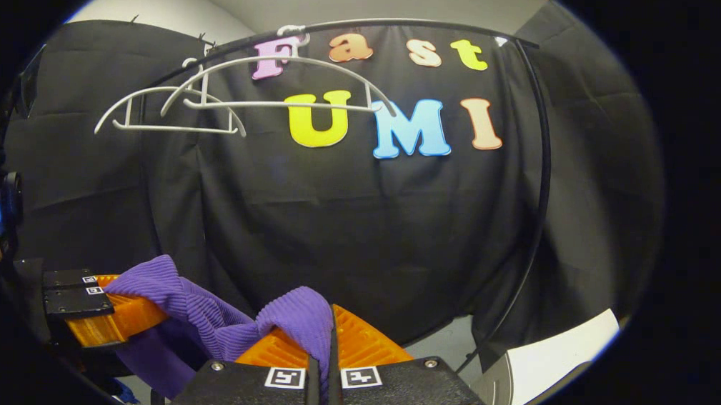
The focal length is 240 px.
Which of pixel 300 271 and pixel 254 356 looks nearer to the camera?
pixel 254 356

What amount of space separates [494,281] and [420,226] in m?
0.59

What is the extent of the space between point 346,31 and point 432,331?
1.92 m

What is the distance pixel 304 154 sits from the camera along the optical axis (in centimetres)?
93.4

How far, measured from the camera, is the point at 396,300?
3.183 ft

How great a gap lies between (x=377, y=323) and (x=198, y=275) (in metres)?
0.90

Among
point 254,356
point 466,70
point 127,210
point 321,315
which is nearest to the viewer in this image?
point 254,356

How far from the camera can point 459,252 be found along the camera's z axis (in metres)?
0.97

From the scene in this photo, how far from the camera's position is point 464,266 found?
97.8cm

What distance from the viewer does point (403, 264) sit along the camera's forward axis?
3.152 feet

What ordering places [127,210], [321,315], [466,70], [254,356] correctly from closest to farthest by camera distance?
[254,356], [321,315], [127,210], [466,70]

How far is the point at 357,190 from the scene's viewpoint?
3.086ft

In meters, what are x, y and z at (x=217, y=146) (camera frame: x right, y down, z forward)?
(-0.677, -0.314, 0.915)

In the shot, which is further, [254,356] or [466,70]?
[466,70]

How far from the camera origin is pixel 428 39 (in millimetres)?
919

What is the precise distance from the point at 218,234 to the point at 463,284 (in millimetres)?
1226

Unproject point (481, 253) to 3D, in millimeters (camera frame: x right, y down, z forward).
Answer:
(598, 276, 976)

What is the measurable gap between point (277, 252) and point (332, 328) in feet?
2.99

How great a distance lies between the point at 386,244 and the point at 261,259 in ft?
1.82

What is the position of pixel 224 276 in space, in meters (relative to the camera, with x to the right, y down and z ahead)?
(-0.664, 0.430, 0.937)

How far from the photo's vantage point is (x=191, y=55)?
2.541 feet

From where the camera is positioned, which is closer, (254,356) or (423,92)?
(254,356)

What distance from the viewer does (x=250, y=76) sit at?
901 millimetres
